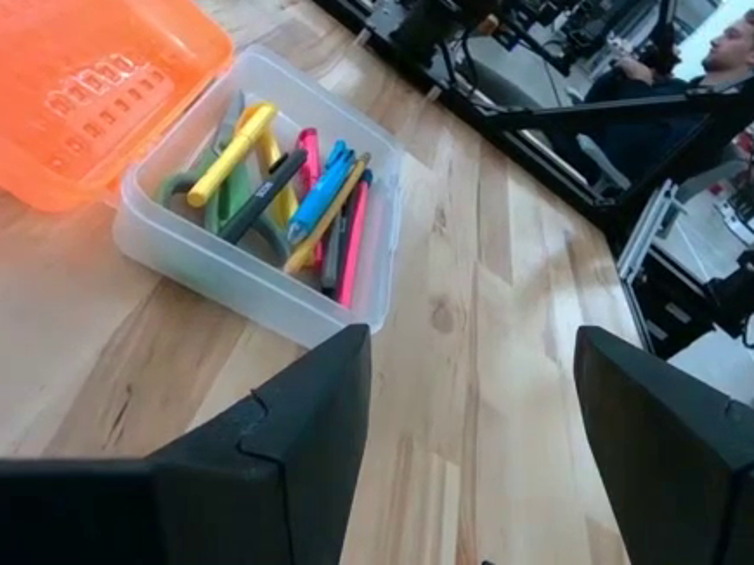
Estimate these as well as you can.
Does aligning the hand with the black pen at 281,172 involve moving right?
No

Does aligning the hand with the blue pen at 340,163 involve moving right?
No

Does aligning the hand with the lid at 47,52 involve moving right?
No

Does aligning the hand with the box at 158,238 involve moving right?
No

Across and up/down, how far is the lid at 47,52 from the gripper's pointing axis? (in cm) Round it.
Left: 21 cm, up: 6 cm

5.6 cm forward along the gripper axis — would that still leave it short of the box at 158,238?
Yes

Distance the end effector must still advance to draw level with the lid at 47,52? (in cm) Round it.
21 cm

